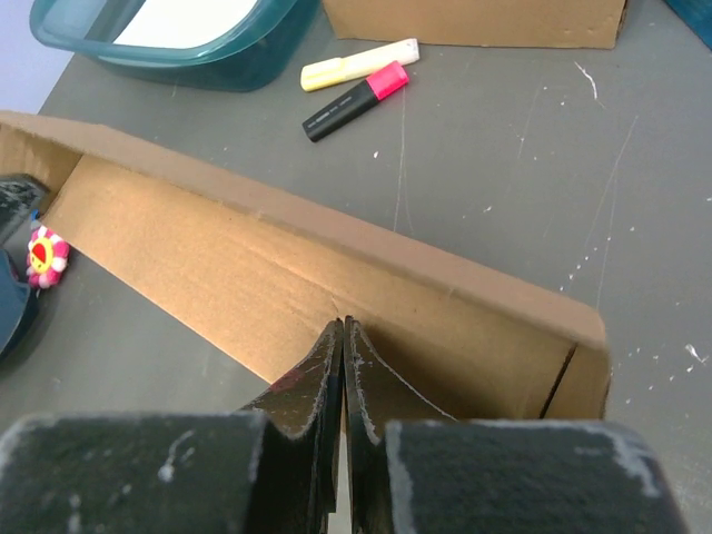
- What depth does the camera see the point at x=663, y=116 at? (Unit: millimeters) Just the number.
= 316
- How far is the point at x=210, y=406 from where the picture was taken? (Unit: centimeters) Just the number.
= 36.1
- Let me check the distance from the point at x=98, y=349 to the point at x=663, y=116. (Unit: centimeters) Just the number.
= 52.4
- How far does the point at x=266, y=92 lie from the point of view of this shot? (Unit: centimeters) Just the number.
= 45.9
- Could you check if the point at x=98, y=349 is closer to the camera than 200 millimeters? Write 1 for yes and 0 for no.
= 0
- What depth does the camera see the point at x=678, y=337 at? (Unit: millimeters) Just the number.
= 269
